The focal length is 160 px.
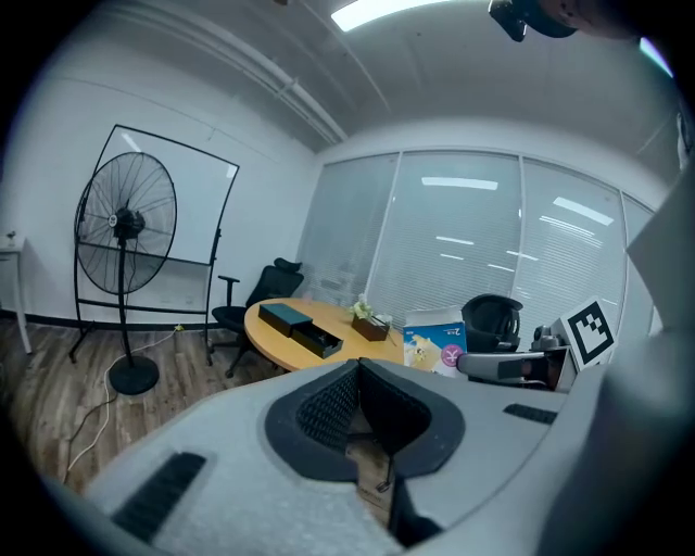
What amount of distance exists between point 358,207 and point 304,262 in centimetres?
88.2

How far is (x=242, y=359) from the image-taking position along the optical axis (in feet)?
4.277

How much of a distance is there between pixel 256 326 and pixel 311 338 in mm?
253

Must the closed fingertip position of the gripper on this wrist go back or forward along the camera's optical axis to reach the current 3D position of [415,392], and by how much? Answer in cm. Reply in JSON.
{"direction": "back", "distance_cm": 4.6}

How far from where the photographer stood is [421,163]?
125.4 centimetres

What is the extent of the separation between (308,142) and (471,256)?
8.009ft

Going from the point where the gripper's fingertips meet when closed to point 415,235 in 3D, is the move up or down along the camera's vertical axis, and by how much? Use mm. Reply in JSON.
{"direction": "up", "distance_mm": 406}

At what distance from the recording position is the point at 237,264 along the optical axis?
159.4 cm

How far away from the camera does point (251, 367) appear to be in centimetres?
125.7

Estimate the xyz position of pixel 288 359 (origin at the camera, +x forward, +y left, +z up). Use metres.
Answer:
(0.511, 0.216, -0.280)

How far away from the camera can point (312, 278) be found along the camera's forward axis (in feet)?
5.944

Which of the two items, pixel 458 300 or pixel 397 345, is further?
pixel 458 300

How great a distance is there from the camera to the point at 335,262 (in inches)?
65.67

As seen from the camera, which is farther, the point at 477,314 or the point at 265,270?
the point at 265,270

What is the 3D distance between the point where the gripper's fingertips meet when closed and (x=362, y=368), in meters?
0.012

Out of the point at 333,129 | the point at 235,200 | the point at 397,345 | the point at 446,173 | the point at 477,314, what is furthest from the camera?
the point at 333,129

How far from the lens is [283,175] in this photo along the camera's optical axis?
5.745 feet

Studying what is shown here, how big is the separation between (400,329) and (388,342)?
1.257 feet

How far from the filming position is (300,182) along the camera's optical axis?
194.2cm

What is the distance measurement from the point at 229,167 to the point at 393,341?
1.823 m

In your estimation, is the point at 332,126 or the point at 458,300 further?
the point at 332,126

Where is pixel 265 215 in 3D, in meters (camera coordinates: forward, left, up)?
(1.712, 0.993, 0.733)

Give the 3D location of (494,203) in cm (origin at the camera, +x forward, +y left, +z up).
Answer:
(93.3, -107.0, 56.2)

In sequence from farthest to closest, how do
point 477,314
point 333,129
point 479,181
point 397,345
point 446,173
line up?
point 333,129, point 446,173, point 479,181, point 397,345, point 477,314

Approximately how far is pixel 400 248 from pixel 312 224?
1139mm

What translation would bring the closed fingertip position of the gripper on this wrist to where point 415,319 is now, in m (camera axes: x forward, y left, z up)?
(0.105, -0.080, -0.004)

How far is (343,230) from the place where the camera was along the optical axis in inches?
65.09
